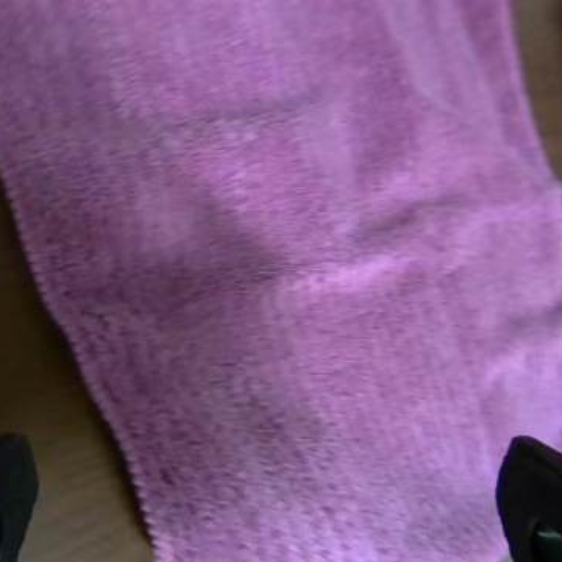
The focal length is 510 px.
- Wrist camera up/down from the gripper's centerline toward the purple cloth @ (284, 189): up
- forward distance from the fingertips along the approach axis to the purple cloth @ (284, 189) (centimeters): 12
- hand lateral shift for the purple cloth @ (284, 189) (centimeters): 1 right
